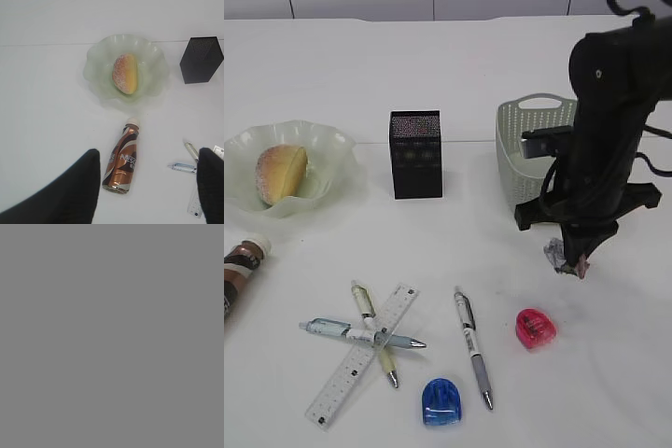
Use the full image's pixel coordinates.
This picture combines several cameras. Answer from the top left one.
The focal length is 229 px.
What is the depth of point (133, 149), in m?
0.50
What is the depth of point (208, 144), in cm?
57.4
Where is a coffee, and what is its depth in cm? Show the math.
Pixel: (123, 161)
Edges: (113, 192), (134, 120)
Apparent span = sqrt((134 - 113)**2 + (192 - 120)**2) = 75 px
Physical span ~ 15.9 cm
Distance from the camera = focal length * physical span / apparent span = 229 * 15.9 / 75 = 48.5 cm
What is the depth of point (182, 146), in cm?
56.3
